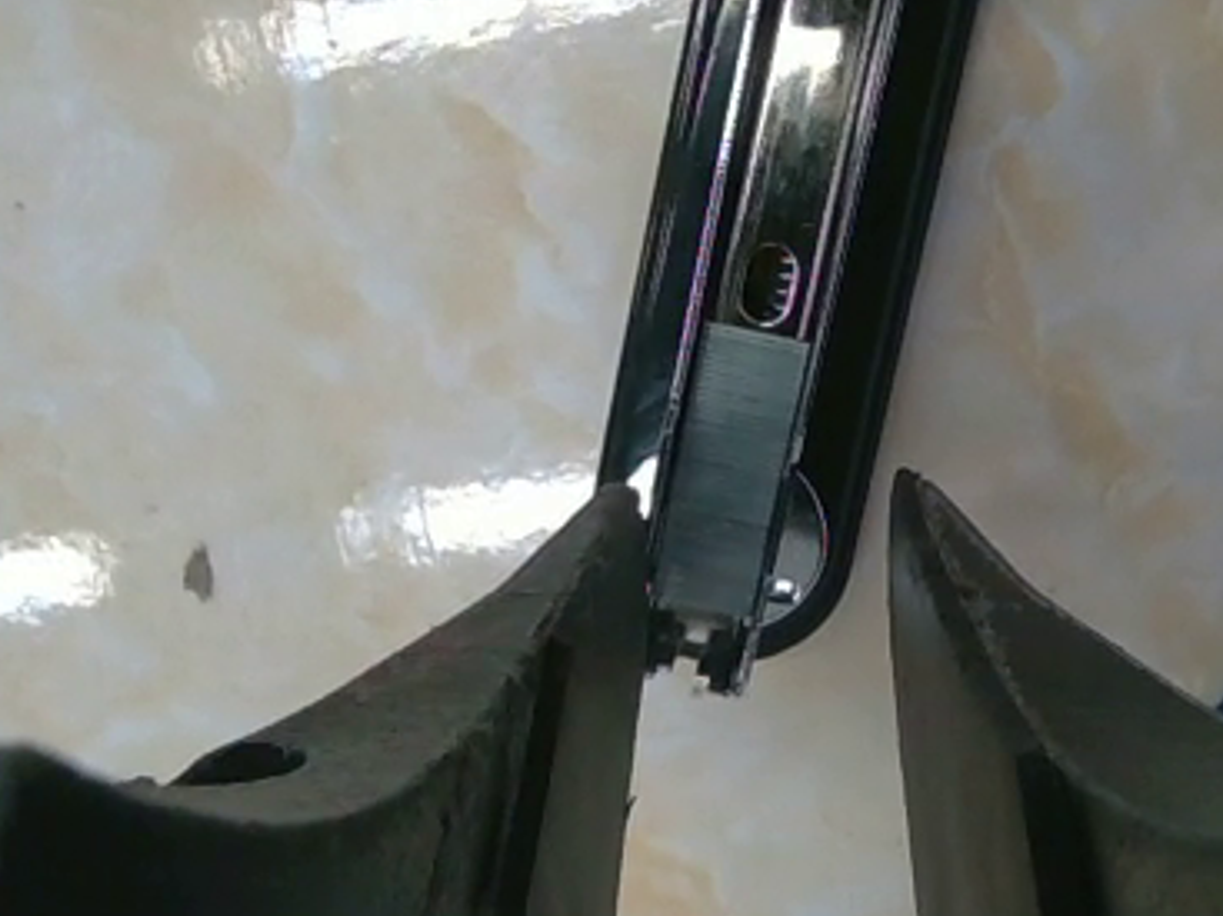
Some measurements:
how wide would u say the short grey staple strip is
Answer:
1.3 centimeters
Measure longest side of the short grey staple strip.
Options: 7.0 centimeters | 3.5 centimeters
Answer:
3.5 centimeters
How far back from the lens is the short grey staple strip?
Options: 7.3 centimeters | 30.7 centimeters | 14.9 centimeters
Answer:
14.9 centimeters
